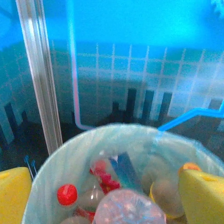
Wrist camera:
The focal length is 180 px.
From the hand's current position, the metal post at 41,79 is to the left.
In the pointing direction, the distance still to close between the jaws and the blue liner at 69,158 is sixteen centimetres.
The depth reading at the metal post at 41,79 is forty-five centimetres.
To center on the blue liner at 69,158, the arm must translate left.
